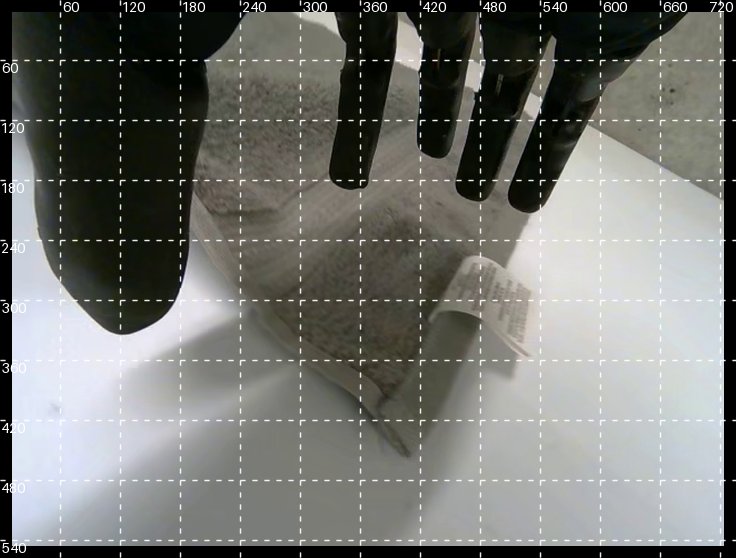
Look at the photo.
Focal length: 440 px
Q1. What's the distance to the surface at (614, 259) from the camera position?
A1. 38.3 centimetres

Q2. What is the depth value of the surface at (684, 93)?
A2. 52.7 centimetres

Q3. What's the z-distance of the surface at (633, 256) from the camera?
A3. 39.4 centimetres

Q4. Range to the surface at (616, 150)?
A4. 55.1 centimetres

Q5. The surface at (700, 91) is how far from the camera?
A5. 51.7 centimetres

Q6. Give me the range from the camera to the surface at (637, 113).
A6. 56.3 centimetres

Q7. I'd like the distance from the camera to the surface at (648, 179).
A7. 51.4 centimetres

